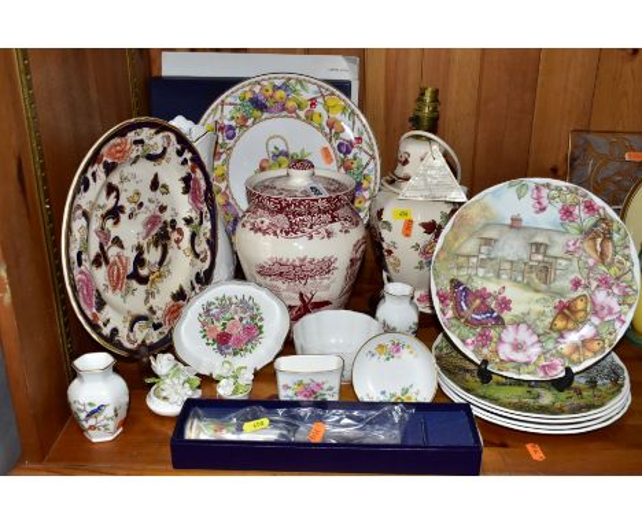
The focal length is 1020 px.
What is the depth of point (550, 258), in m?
1.16
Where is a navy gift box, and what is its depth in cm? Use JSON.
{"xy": [412, 457], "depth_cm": 102.7}
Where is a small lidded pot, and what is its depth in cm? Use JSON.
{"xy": [302, 236], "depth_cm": 115.2}
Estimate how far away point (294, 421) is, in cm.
109.0
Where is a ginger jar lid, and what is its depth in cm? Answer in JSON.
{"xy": [301, 183], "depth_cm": 117.3}
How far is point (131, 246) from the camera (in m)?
1.15
